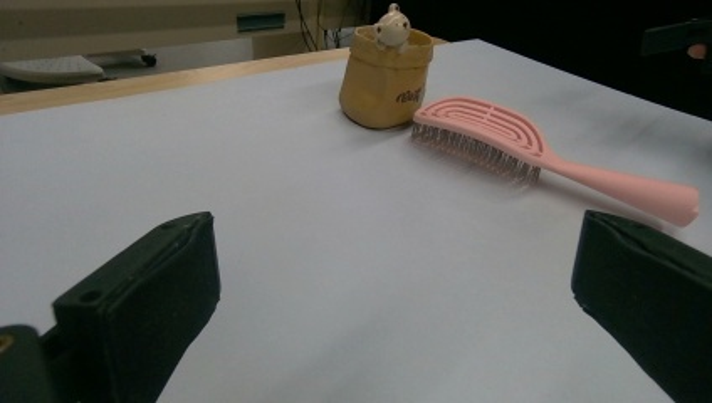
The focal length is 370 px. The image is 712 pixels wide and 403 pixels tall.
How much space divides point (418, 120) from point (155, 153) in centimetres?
21.7

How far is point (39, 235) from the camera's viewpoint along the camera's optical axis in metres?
0.20

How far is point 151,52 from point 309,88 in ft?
6.51

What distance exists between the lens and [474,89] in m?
0.47

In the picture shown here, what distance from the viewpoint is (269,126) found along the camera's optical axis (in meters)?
0.33

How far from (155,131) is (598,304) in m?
0.33

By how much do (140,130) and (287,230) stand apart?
0.17m

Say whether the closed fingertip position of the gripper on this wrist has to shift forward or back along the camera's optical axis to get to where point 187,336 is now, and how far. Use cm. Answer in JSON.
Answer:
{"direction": "back", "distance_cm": 4.0}

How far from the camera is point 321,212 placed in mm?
249

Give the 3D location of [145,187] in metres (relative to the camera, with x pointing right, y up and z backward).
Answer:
(-0.145, 0.010, -0.248)

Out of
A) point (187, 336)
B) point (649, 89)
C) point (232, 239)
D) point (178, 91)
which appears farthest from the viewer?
point (649, 89)

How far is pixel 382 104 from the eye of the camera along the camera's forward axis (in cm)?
33.2

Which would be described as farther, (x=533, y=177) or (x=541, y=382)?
(x=533, y=177)

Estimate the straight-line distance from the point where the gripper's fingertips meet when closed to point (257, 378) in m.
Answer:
0.10

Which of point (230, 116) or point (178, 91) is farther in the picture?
point (178, 91)

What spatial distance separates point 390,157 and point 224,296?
0.18 meters

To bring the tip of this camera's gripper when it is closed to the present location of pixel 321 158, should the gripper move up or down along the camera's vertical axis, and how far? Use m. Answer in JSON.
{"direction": "up", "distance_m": 0.043}

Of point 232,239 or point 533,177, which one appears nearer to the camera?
point 232,239

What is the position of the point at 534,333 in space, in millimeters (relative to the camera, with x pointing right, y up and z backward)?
(95, -70, -193)

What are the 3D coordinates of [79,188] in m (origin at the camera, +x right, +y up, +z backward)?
(-0.184, 0.009, -0.240)

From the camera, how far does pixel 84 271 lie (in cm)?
19.0

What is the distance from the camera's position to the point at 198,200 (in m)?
0.24

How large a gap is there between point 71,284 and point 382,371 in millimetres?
161

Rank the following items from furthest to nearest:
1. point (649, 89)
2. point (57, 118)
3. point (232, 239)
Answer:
point (649, 89) → point (57, 118) → point (232, 239)

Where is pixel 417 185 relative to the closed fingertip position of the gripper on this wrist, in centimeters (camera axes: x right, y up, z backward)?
(3.8, 2.0, -17.4)

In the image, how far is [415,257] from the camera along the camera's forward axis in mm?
227

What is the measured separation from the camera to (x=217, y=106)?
1.156 feet
